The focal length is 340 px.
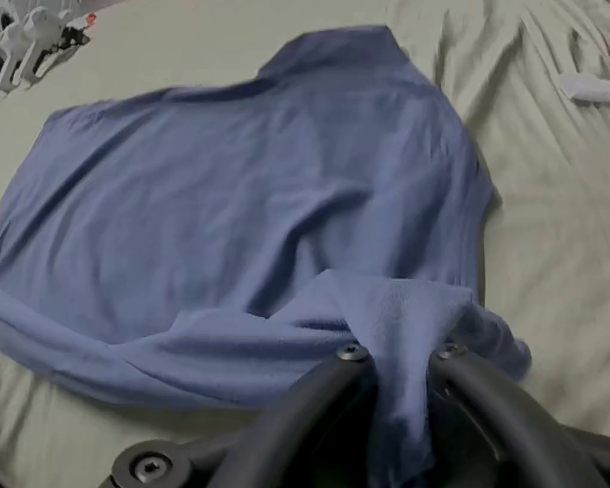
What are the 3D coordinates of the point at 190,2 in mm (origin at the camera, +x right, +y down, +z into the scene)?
(-347, -588, 715)

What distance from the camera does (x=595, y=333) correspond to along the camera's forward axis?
18.8 centimetres

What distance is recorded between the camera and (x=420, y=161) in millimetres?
291

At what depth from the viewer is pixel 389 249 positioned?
0.261 m

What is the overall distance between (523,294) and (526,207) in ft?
0.283

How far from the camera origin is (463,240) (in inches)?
9.82

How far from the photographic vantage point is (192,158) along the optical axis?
368 millimetres

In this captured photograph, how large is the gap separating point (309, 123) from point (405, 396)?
1.058ft

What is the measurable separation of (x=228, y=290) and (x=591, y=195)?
1.137ft

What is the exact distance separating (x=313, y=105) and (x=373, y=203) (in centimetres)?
15.8

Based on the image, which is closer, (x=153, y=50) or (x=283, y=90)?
(x=283, y=90)

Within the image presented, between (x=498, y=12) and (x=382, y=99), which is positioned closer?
(x=382, y=99)

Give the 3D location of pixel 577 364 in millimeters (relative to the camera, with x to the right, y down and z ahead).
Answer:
(187, 100, 183)

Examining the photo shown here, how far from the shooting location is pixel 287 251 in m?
0.282

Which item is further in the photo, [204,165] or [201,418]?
[204,165]

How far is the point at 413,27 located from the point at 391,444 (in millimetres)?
560

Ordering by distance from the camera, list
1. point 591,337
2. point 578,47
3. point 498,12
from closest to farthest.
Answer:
point 591,337 < point 578,47 < point 498,12

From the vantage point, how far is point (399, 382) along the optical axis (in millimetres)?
90

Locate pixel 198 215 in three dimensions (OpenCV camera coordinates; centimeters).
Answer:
(-10.4, -2.4, 32.4)

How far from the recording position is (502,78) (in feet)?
1.127

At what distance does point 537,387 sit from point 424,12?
23.60 inches

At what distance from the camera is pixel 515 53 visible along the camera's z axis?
0.369m

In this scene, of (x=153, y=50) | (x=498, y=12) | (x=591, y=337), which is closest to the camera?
(x=591, y=337)
